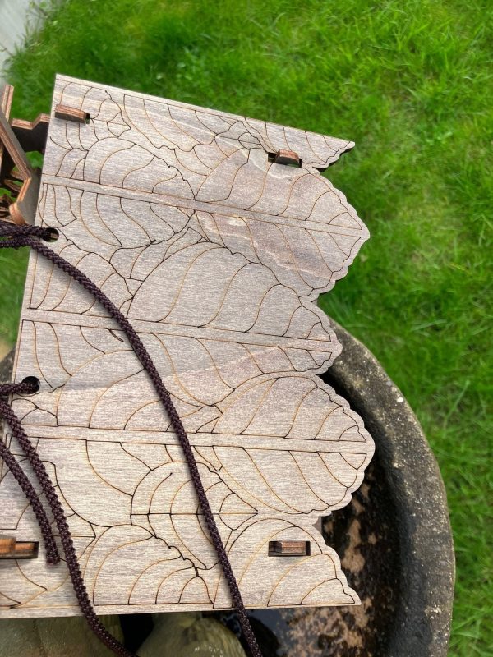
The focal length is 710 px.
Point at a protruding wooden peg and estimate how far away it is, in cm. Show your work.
Location: (288, 548)
Edges: (269, 549), (309, 548)
Span in pixels = √((309 − 269)² + (549 − 548)²) = 40 px
Actual span ≈ 2.0 cm
Distance = focal length × actual span ÷ span in pixels = 710 × 2.0 ÷ 40 = 35.5 cm
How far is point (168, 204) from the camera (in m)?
0.376
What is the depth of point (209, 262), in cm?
37.3
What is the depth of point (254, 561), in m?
0.349
